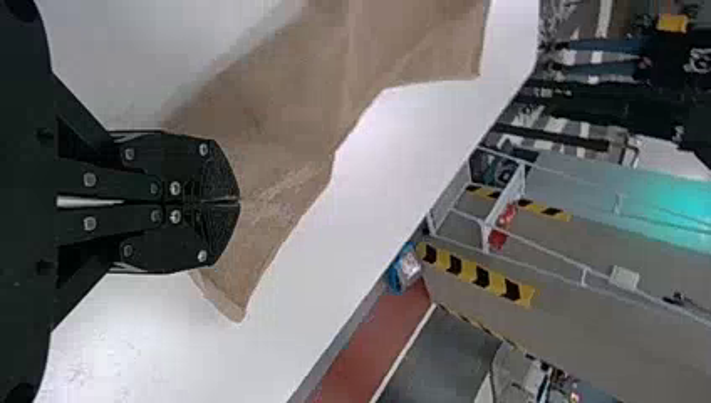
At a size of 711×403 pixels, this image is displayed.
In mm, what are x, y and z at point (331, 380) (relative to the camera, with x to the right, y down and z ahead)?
(-184, 1113, 2238)

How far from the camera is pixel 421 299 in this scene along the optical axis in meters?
2.916

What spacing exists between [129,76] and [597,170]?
9.651 ft

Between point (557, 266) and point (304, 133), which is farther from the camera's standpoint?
point (557, 266)

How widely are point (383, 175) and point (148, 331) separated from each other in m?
0.368

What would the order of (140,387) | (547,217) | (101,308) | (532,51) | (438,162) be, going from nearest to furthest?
1. (101,308)
2. (140,387)
3. (438,162)
4. (532,51)
5. (547,217)

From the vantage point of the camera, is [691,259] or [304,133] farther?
[691,259]

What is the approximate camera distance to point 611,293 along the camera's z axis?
1821 mm

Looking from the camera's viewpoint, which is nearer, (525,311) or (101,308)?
(101,308)

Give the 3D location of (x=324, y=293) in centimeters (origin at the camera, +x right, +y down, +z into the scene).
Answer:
(-5.4, 13.9, 54.4)

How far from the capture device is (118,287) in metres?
0.317

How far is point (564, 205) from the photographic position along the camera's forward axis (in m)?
2.413

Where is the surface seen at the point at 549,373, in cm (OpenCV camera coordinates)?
(423.8, 390.8, 812.6)

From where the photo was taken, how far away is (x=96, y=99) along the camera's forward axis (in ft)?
0.873

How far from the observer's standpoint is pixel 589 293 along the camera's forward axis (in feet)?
6.480

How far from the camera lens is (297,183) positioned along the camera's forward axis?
416 millimetres

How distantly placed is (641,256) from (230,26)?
246.6 cm

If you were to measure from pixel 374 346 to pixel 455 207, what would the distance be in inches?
44.85

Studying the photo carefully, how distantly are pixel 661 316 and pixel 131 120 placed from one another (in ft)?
7.675

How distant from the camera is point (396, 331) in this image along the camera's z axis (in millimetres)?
2735

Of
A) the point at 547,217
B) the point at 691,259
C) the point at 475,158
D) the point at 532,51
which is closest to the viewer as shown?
the point at 532,51

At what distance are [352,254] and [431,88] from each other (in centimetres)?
30.2

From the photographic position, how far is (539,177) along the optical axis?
263.1 cm
